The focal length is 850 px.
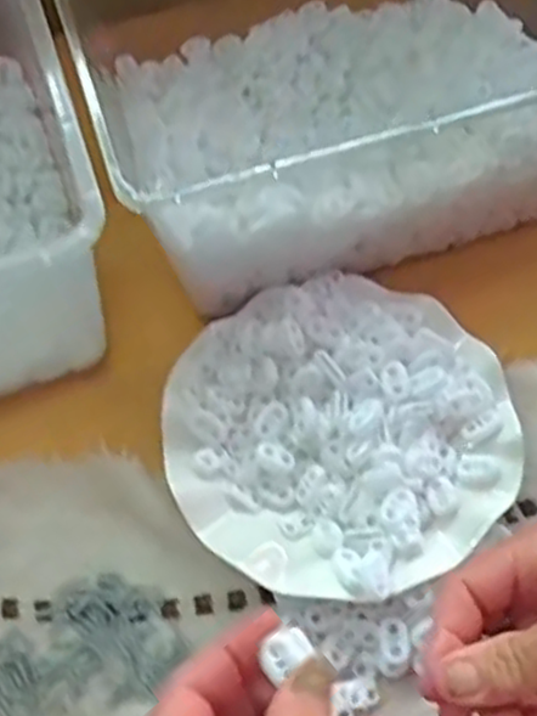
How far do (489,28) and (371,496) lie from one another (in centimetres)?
32.4

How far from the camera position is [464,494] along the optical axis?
430 mm

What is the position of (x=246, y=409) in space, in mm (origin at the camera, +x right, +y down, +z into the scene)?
(-12, 28, 466)

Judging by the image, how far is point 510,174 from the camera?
0.47m

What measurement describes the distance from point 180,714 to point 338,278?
0.27 m

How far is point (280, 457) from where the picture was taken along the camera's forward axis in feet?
1.47

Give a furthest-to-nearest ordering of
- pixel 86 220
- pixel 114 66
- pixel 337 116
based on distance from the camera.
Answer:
pixel 114 66 → pixel 337 116 → pixel 86 220

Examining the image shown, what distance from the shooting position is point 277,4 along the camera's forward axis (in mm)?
671

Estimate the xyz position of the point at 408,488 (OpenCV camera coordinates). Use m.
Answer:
(0.072, 0.066, 0.426)

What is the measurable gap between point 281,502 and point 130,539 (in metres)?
0.08

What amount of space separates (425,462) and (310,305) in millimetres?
108

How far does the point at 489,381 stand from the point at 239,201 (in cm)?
16.6

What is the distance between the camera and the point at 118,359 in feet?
1.69

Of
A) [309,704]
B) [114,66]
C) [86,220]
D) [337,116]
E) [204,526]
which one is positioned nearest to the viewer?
[309,704]

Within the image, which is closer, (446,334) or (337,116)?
(446,334)

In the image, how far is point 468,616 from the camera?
1.094ft

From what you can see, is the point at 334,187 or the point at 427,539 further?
the point at 334,187

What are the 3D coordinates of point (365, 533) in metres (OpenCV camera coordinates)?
(0.049, 0.089, 0.426)

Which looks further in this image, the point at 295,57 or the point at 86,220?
the point at 295,57

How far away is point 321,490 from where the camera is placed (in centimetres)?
43.9

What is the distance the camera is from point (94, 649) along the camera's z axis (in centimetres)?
42.6

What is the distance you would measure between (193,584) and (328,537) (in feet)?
0.24

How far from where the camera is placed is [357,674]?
41.0 cm
